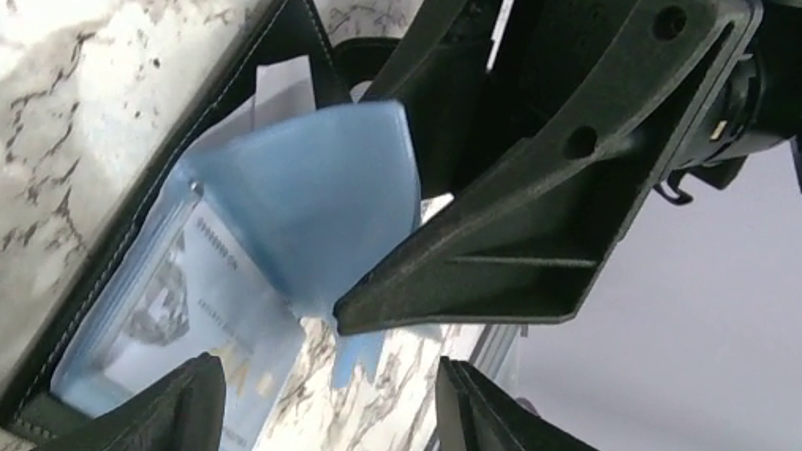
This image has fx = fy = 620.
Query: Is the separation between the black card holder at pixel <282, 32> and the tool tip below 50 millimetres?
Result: No.
